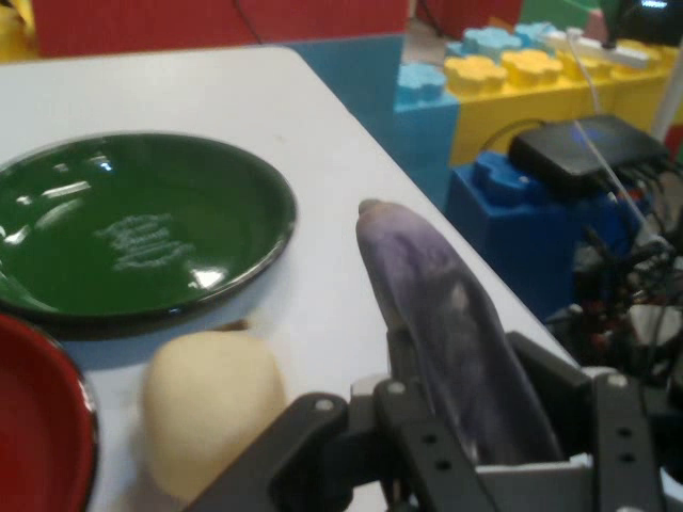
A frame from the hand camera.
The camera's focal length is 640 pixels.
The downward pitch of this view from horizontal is 37 deg.
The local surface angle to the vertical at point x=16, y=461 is 74 deg.
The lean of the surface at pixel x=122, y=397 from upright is 90 deg.
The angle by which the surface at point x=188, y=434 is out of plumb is 47 deg.
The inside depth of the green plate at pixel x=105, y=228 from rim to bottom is 0.030m.
